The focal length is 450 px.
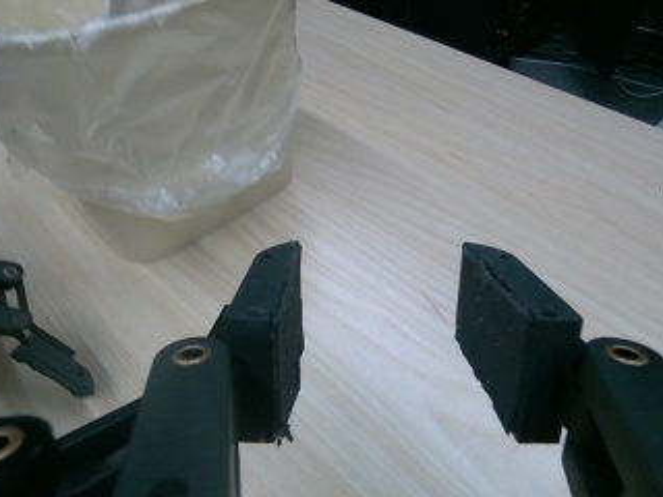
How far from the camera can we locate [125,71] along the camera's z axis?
0.644ft

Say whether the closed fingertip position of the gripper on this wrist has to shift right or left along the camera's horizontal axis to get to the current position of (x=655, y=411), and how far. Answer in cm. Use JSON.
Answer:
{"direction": "right", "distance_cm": 2.9}

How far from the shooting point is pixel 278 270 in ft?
0.287

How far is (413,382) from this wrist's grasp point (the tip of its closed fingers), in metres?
0.141

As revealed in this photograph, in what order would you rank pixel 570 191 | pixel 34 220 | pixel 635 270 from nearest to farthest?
pixel 635 270, pixel 34 220, pixel 570 191

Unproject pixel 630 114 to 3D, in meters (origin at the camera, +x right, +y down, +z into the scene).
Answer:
(1.048, -0.468, 1.540)

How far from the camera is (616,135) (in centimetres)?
38.9

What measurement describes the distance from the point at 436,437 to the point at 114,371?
168 millimetres

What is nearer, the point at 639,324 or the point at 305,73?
the point at 639,324

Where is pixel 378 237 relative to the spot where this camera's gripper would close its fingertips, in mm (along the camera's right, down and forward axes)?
(20, -14, 191)

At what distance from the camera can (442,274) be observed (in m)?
0.283

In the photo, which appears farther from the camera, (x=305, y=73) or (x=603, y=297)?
(x=305, y=73)

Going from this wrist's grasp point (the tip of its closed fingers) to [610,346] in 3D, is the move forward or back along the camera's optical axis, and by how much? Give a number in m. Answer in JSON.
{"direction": "back", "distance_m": 0.045}

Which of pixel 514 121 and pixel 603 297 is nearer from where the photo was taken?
pixel 603 297

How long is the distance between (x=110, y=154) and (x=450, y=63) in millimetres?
380

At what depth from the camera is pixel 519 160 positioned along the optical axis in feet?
1.189

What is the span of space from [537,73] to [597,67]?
21.2 cm

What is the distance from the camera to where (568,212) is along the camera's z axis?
322 millimetres

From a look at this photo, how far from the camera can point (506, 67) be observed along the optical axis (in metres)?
1.755

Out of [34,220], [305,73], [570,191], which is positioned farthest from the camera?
[305,73]

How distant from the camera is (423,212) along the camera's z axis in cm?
32.0

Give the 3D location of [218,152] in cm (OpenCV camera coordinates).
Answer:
(-6.4, -5.5, 25.7)

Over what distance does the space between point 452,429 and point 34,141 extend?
0.238 metres

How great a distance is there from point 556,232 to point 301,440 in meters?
0.219

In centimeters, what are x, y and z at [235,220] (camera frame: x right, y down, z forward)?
(-6.6, -1.9, 31.3)

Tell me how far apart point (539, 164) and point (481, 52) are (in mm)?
1472

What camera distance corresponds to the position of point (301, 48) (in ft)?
1.612
